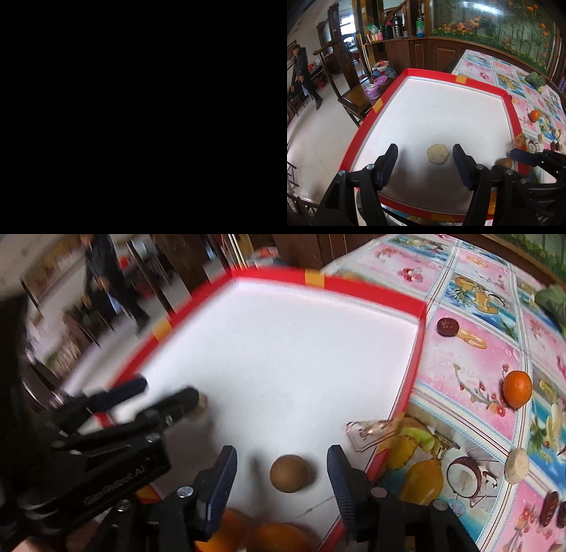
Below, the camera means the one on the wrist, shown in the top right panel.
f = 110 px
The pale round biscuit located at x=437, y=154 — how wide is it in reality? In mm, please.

27 mm.

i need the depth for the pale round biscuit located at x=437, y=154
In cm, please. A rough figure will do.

13 cm.

